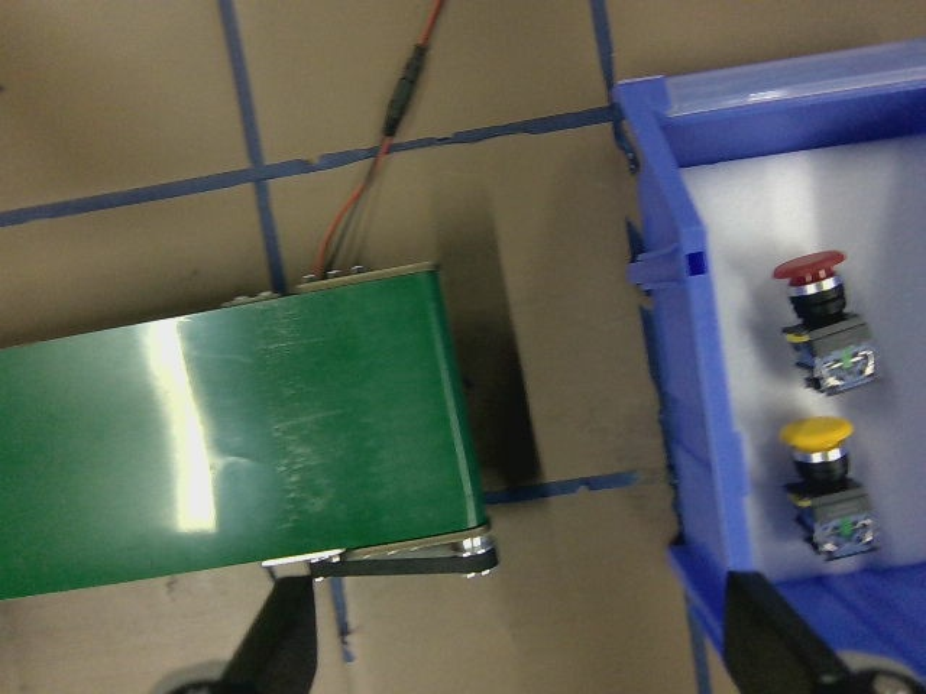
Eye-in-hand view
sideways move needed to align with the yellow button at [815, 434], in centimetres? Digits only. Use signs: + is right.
18.9
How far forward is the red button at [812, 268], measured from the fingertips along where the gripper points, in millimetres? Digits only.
224
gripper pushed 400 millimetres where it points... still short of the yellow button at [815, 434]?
no
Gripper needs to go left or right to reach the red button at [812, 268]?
right
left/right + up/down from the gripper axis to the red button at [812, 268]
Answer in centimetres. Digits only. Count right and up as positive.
[18.0, 7.7]
